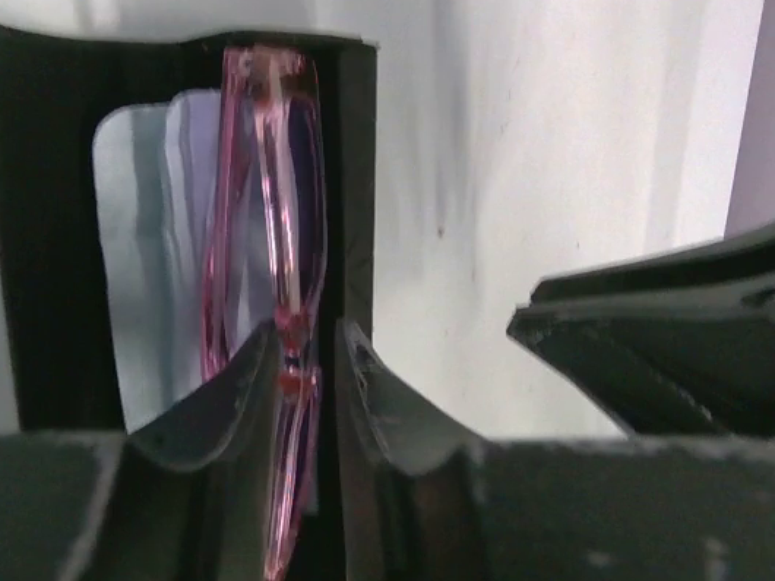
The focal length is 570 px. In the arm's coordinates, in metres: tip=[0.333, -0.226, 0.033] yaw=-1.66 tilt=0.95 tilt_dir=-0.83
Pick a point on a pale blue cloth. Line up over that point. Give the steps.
Pale blue cloth: pixel (139, 264)
Where the gripper would land: (304, 319)
Error right in the image ≈ -0.036 m
Error up in the image ≈ 0.019 m
Image right, in the arm's axes = (cos(yaw), sin(yaw)) = (cos(-1.66), sin(-1.66)) = (-0.089, -0.996)
Image up, in the arm's axes = (-sin(yaw), cos(yaw)) = (0.996, -0.089)
Move = error right · image right + error up · image up = -0.036 · (-0.089, -0.996) + 0.019 · (0.996, -0.089) = (0.022, 0.034) m
New position = tip + move = (0.333, -0.226) + (0.022, 0.034) = (0.355, -0.192) m
Length of the move = √(0.022² + 0.034²) = 0.040 m
Lined up before the move (within 0.02 m)? 0.040 ≥ 0.02, so no
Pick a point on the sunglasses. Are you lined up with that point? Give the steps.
Sunglasses: pixel (274, 210)
Where the gripper would land: (304, 319)
Error right in the image ≈ -0.011 m
Error up in the image ≈ 0.031 m
Image right, in the arm's axes = (cos(yaw), sin(yaw)) = (cos(-1.66), sin(-1.66)) = (-0.089, -0.996)
Image up, in the arm's axes = (-sin(yaw), cos(yaw)) = (0.996, -0.089)
Move = error right · image right + error up · image up = -0.011 · (-0.089, -0.996) + 0.031 · (0.996, -0.089) = (0.032, 0.008) m
New position = tip + move = (0.333, -0.226) + (0.032, 0.008) = (0.365, -0.218) m
Length of the move = √(0.032² + 0.008²) = 0.033 m
Lined up (within 0.02 m)? 0.033 ≥ 0.02, so no
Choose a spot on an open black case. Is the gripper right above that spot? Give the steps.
Open black case: pixel (37, 210)
Where the gripper would land: (304, 319)
Error right in the image ≈ -0.056 m
Error up in the image ≈ 0.034 m
Image right, in the arm's axes = (cos(yaw), sin(yaw)) = (cos(-1.66), sin(-1.66)) = (-0.089, -0.996)
Image up, in the arm's axes = (-sin(yaw), cos(yaw)) = (0.996, -0.089)
Move = error right · image right + error up · image up = -0.056 · (-0.089, -0.996) + 0.034 · (0.996, -0.089) = (0.039, 0.053) m
New position = tip + move = (0.333, -0.226) + (0.039, 0.053) = (0.372, -0.173) m
Length of the move = √(0.039² + 0.053²) = 0.066 m
Lined up (within 0.02 m)? 0.066 ≥ 0.02, so no
